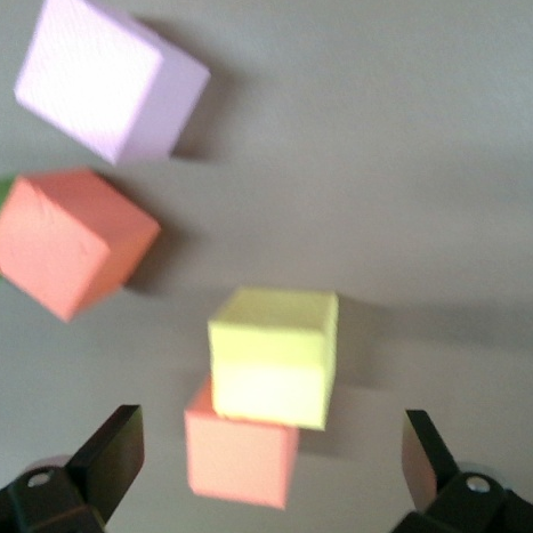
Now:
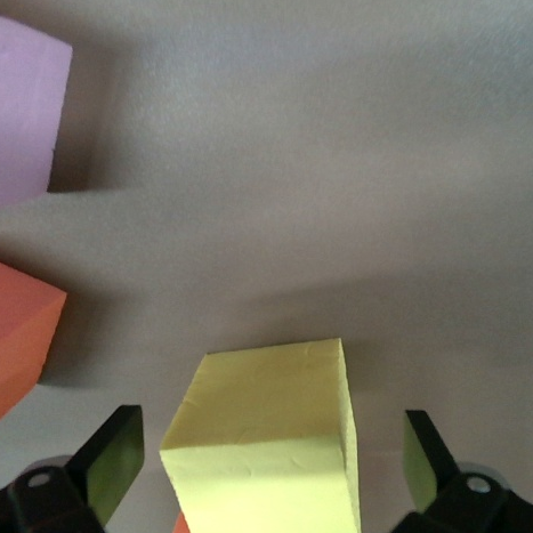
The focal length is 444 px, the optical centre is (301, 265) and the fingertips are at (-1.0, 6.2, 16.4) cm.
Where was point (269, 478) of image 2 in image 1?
[275, 360]
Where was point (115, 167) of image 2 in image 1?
[216, 152]
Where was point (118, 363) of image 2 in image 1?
[181, 283]
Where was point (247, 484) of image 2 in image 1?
[260, 360]
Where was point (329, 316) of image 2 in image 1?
[333, 275]
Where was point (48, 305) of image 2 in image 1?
[149, 228]
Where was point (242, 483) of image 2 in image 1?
[257, 359]
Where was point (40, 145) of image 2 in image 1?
[172, 126]
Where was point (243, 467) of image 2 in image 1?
[260, 347]
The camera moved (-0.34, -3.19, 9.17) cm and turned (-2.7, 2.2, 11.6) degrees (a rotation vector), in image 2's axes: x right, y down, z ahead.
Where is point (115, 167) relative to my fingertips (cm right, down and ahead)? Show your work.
Same point in image 1: (216, 152)
Lens distortion: small
With the camera's turn undone = (216, 152) rotated by (2.7, -2.2, -11.6) degrees = (173, 150)
Shift in x = 173 - 115 = 58 px
Pixels from centre = 173 - 301 = -128 px
Depth = (focal length × move right - pixels from centre × move ahead) / shift = (444 × (-0.34) - (-128) × 9.17) / 58 = (-150.96 - (-1173.76)) / 58 = 1022.8 / 58 = 17.6 cm
Right of the camera = (x - centre x) × depth / focal length = (115 - 301) × 17.6 / 444 = -7.4 cm
Down from the camera = (y - centre y) × depth / focal length = (167 - 265) × 17.6 / 444 = -3.9 cm
Offset = (right, down, depth) - fingertips = (-7.4, -3.9, 17.6) - (-1.0, 6.2, 16.4) = (-6.4, -10.1, 1.2) cm
Between the fingers? no
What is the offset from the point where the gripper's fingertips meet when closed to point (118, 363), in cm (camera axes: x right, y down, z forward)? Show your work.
Same point in image 1: (181, 283)
Lens distortion: small
With the camera's turn undone = (181, 283) rotated by (2.7, -2.2, -11.6) degrees = (167, 288)
Shift in y = 288 - 363 = -75 px
Pixels from centre = 288 - 265 = 23 px
Depth = (focal length × move down - pixels from centre × move ahead) / shift = (444 × (-3.19) - 23 × 9.17) / (-75) = (-1416.36 - 210.91) / (-75) = -1627.27 / (-75) = 21.7 cm
Right of the camera = (x - centre x) × depth / focal length = (118 - 301) × 21.7 / 444 = -8.9 cm
Down from the camera = (y - centre y) × depth / focal length = (363 - 265) × 21.7 / 444 = 4.8 cm
Offset = (right, down, depth) - fingertips = (-8.9, 4.8, 21.7) - (-1.0, 6.2, 16.4) = (-7.9, -1.4, 5.3) cm
Between the fingers? no
